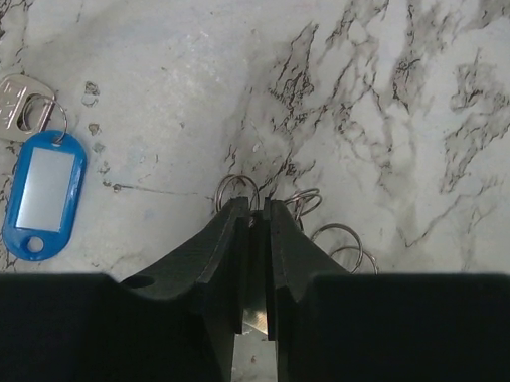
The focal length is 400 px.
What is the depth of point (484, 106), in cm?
19.8
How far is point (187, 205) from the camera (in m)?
0.161
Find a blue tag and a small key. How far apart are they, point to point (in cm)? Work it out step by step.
Blue tag: pixel (50, 169), depth ≈ 14.4 cm
Small key: pixel (1, 104), depth ≈ 14.4 cm
Difference across the image ≈ 3.0 cm
Depth difference = 14.4 − 14.4 = 0.0 cm
Distance = √(difference across the image² + depth difference²) = √(3.0² + 0.0²) = 3.0 cm
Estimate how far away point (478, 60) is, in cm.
19.9
